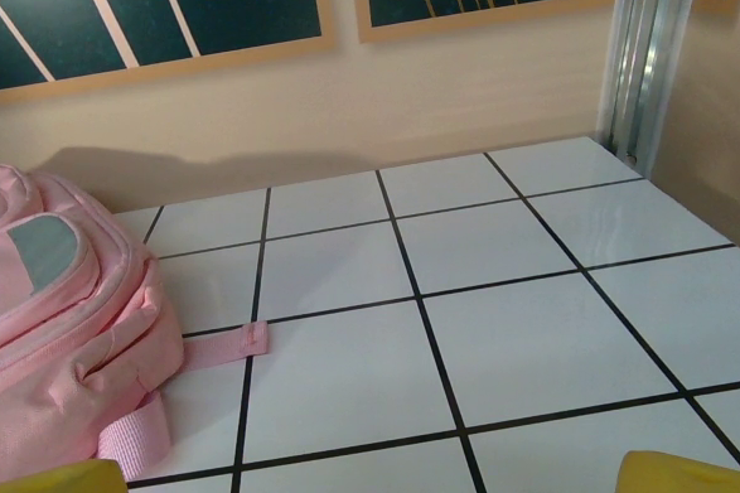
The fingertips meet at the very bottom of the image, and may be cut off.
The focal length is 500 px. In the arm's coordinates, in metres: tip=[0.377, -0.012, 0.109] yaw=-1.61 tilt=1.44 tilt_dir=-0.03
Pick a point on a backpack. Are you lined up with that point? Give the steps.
Backpack: at (42, 319)
Where the gripper would land if lowered vertically: below the picture
Gap right in the picture ≈ -0.154 m
Gap up in the picture ≈ 0.127 m
Picture right, in the arm's axes = (cos(yaw), sin(yaw)) = (cos(-1.61), sin(-1.61)) = (-0.039, -0.999)
Picture up, in the arm's axes = (-sin(yaw), cos(yaw)) = (0.999, -0.039)
Move = gap right · picture right + gap up · picture up = -0.154 · (-0.039, -0.999) + 0.127 · (0.999, -0.039) = (0.133, 0.149) m
New position = tip + move = (0.377, -0.012) + (0.133, 0.149) = (0.510, 0.137) m
Length of the move = √(0.133² + 0.149²) = 0.200 m
Lined up (within 0.02 m)? 0.200 ≥ 0.02, so no
